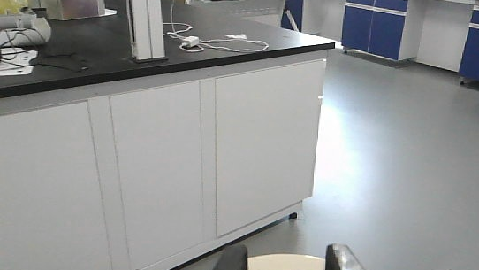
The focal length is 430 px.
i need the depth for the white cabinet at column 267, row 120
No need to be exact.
162 centimetres.

